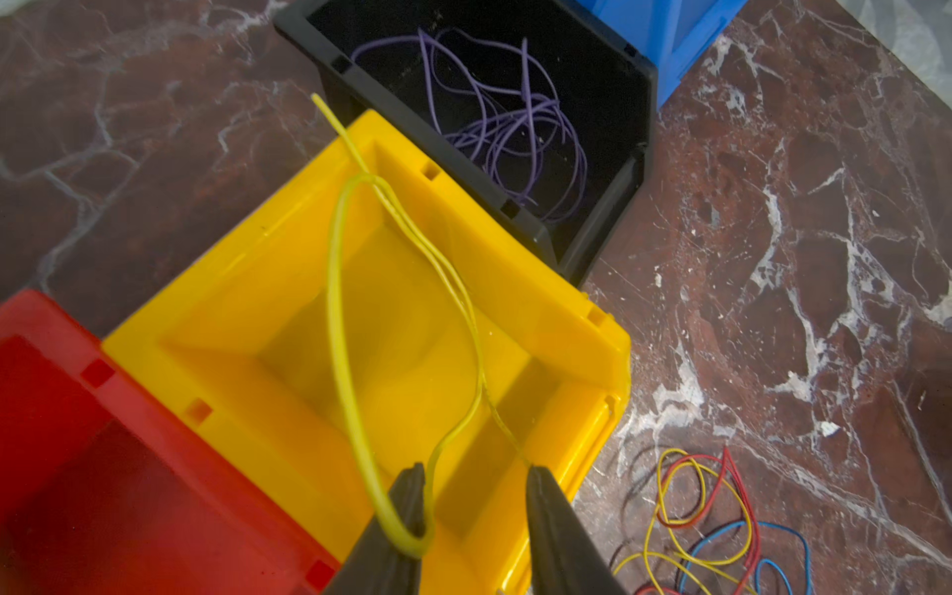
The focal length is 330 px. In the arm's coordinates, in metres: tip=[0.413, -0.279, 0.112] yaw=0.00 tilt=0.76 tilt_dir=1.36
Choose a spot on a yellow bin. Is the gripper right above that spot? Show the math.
Yellow bin: at (556, 314)
Where the gripper would land: (442, 440)
Offset right in the image ≈ 0.043 m
Offset up in the image ≈ 0.055 m
Image right, in the arm's axes = (cos(yaw), sin(yaw)) = (cos(0.00), sin(0.00)) = (1.000, 0.000)
Image up, in the arm's axes = (-sin(yaw), cos(yaw)) = (0.000, 1.000)
Move = offset right · image right + offset up · image up = 0.043 · (1.000, 0.000) + 0.055 · (0.000, 1.000) = (0.043, 0.055) m
Target = tip + move = (0.413, -0.279) + (0.043, 0.055) = (0.456, -0.224) m
Distance to move = √(0.043² + 0.055²) = 0.070 m
Lined up (within 0.02 m)? 0.070 ≥ 0.02, so no
